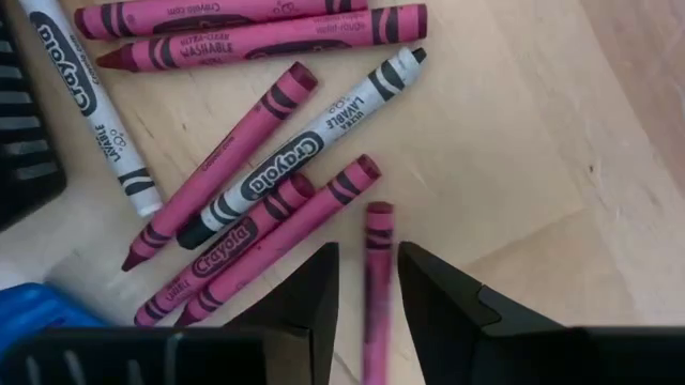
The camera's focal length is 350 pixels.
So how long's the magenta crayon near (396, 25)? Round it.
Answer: about 0.09m
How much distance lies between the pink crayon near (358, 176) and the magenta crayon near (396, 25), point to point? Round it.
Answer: about 0.04m
